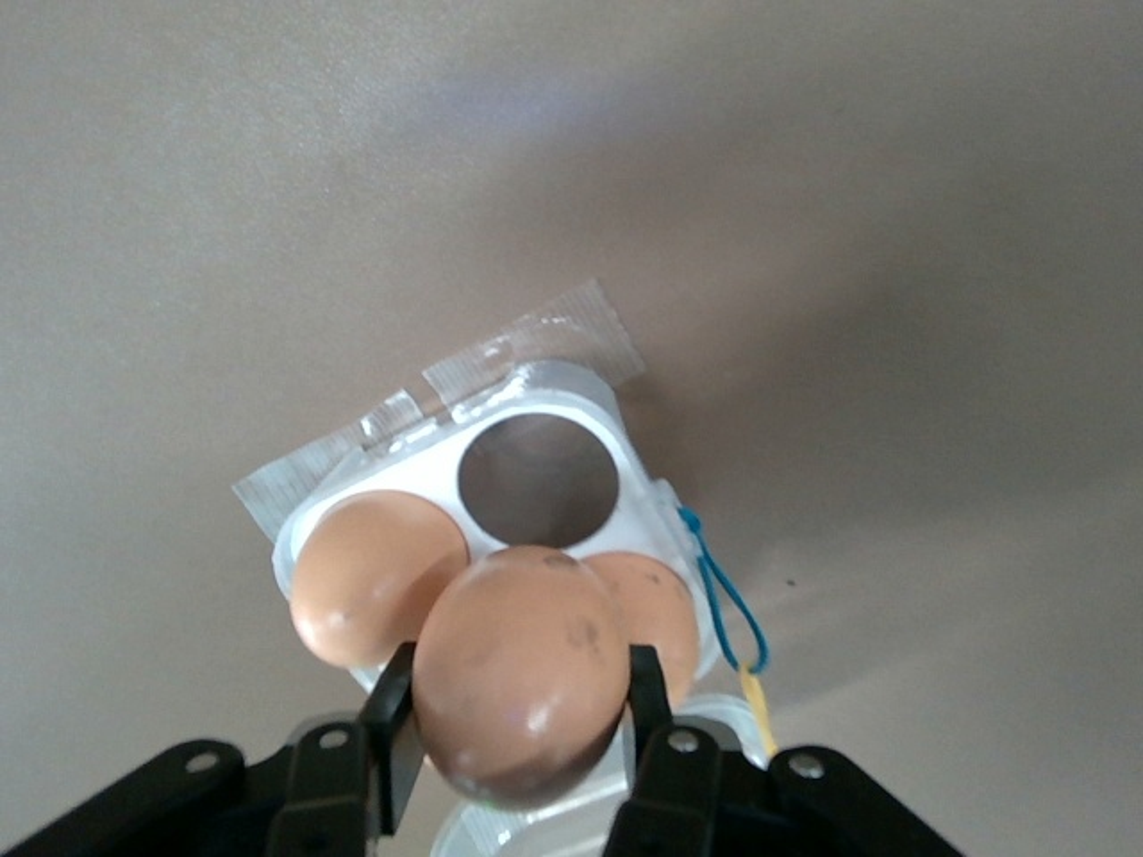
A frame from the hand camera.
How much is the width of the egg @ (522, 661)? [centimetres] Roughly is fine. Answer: I'd put it at 4 cm.
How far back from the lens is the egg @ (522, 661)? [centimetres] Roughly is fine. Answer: It's 13 cm away.
